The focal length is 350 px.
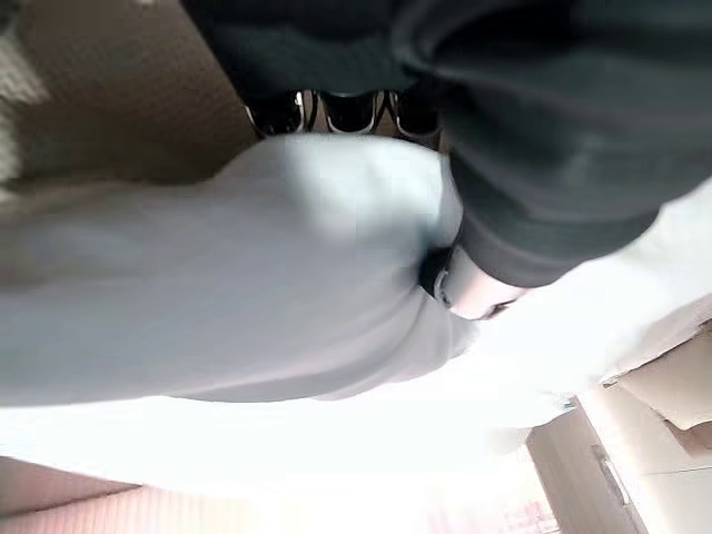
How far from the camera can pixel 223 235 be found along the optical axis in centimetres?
9.9

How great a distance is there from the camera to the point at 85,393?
0.095m

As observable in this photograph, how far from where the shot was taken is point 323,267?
0.106m

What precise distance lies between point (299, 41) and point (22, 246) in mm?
86

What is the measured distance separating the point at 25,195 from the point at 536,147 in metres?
0.152

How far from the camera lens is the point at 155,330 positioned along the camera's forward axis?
0.310 feet

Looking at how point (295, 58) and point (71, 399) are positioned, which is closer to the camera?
point (295, 58)

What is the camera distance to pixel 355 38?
0.063 meters

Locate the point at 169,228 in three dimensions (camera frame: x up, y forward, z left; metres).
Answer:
(0.016, 0.095, 0.053)

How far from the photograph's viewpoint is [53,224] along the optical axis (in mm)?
91

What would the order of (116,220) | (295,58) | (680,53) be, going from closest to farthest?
(680,53)
(295,58)
(116,220)

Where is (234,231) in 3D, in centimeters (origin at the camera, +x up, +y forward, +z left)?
(1.6, 10.0, 3.7)

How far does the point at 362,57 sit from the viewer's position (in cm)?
6.8

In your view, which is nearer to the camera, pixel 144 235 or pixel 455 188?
pixel 455 188

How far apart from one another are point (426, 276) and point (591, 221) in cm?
6.1

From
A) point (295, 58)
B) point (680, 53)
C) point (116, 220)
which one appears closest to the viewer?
point (680, 53)

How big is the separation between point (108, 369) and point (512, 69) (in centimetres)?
11.3

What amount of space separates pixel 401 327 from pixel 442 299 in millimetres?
26

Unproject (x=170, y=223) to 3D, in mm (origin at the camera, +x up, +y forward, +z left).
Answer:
(17, 96, 53)

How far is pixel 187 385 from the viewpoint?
4.28 inches

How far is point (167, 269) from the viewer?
0.094m

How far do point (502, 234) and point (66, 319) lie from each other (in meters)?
0.105

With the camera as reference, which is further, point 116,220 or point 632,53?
point 116,220
